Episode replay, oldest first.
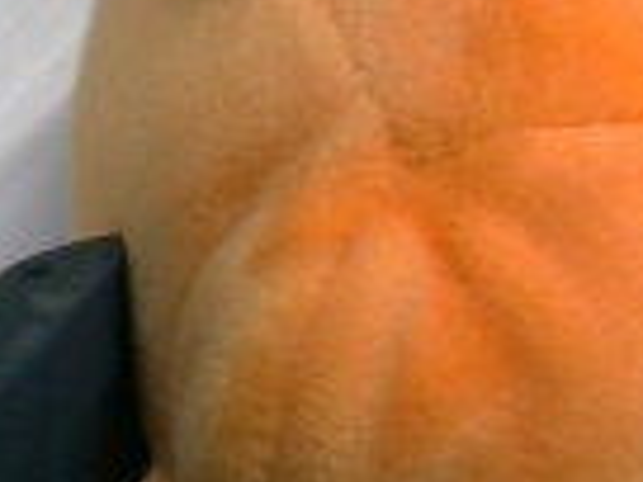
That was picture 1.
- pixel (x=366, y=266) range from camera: 3.1 in.
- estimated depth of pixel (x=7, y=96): 7.7 in.
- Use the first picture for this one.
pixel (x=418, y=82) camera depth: 3.1 in.
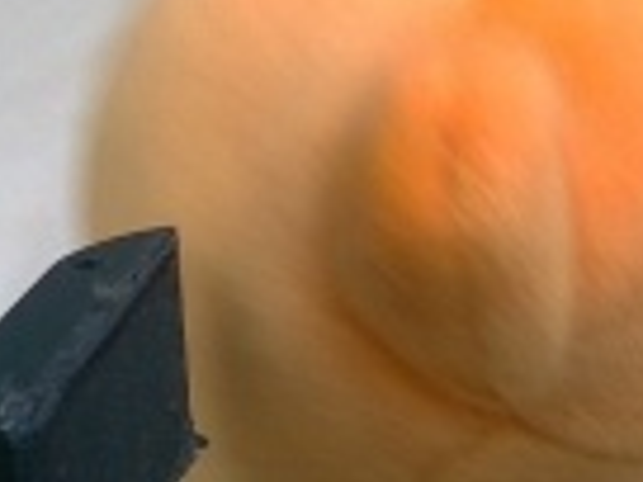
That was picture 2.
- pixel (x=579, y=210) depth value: 2.9 in.
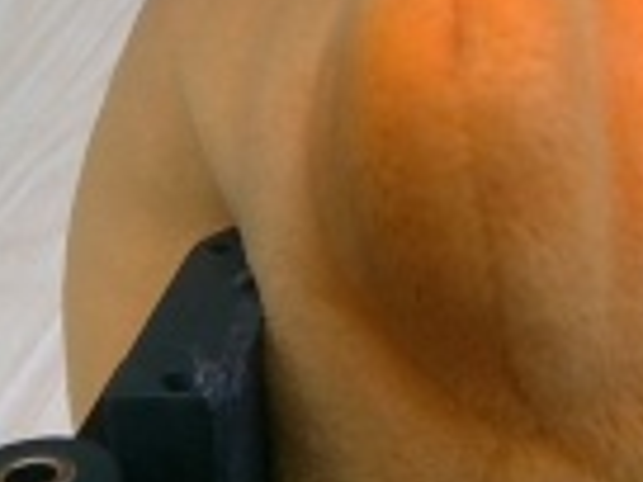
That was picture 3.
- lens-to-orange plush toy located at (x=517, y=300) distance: 2.9 in.
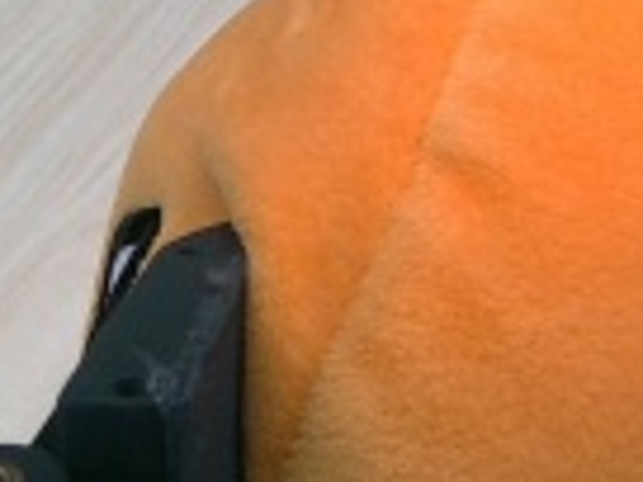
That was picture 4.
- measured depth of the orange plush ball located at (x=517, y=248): 3.2 in.
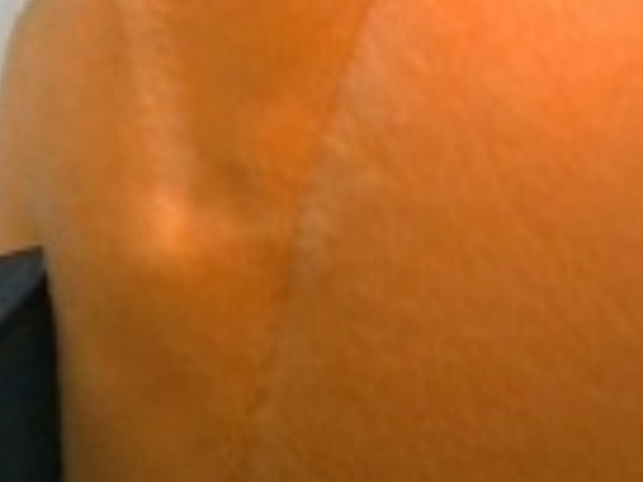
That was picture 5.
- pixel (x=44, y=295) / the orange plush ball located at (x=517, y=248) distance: 1.5 in.
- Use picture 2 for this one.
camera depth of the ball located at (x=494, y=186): 2.8 in.
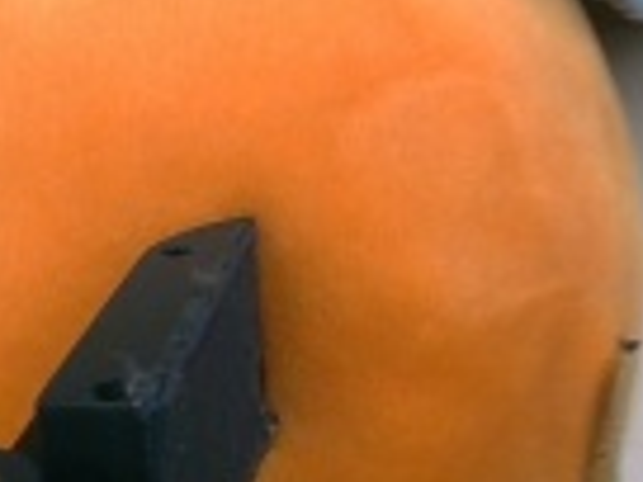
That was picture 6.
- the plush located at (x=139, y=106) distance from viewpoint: 4.0 in.
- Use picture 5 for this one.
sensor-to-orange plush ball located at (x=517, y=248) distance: 2.5 in.
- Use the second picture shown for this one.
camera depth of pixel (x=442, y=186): 2.9 in.
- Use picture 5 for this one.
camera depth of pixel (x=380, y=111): 2.5 in.
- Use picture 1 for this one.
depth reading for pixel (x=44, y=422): 3.0 in.
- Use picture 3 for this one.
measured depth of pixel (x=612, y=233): 2.8 in.
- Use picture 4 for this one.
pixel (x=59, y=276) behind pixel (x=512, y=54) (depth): 5.9 in.
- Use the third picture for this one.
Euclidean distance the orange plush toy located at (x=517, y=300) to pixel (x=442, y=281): 0.2 in.
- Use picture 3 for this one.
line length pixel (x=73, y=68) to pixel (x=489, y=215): 8.9 in.
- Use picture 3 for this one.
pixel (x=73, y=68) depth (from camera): 11.0 in.
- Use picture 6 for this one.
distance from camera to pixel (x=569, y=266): 4.7 in.
